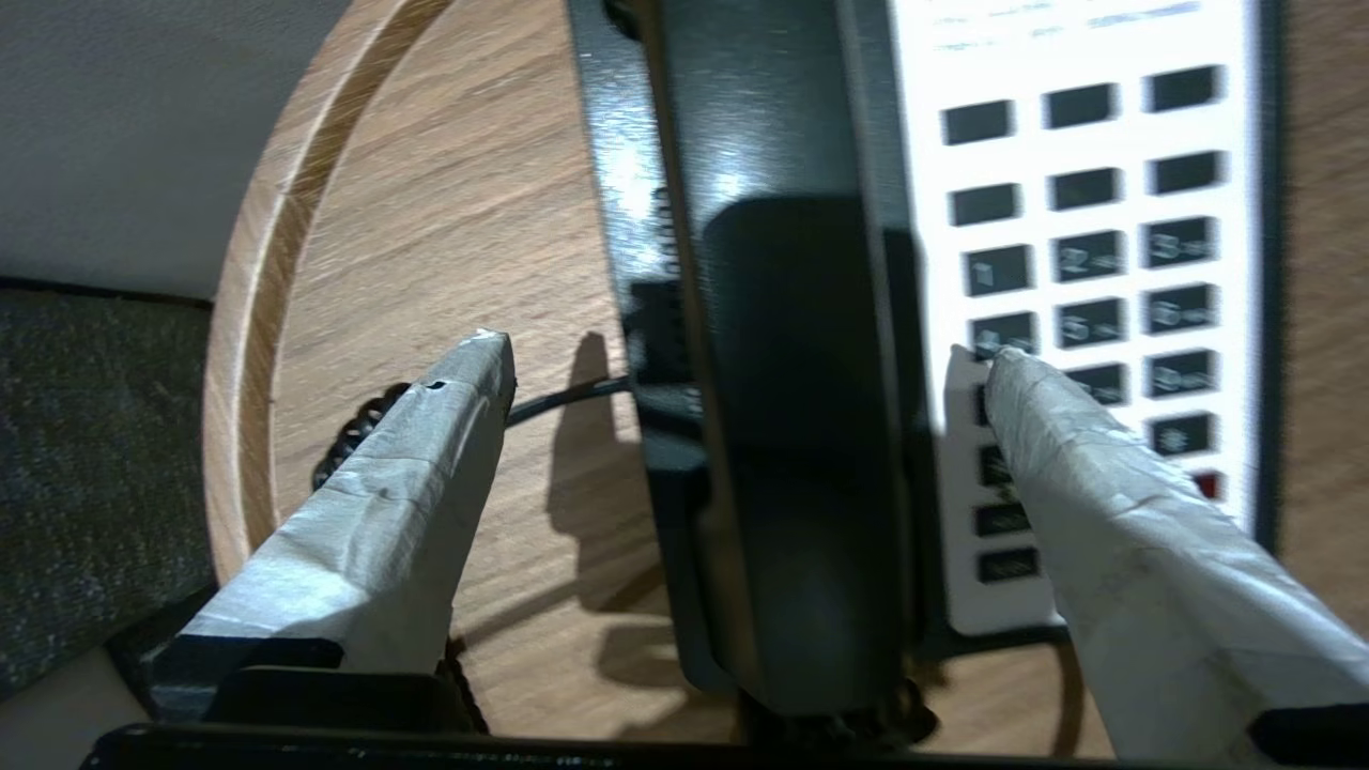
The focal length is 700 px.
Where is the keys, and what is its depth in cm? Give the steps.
Pixel: (1080, 257)
Edge pixels: (1057, 261), (1118, 251)
Size in the image = sqrt((1118 - 1057)**2 + (261 - 251)**2) = 62 px
Real size ~ 1.3 cm
Distance from the camera = focal length * real size / size in the image = 700 * 1.3 / 62 = 14.7 cm
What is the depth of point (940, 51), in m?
0.143
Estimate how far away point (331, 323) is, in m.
0.214
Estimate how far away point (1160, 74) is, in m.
0.143
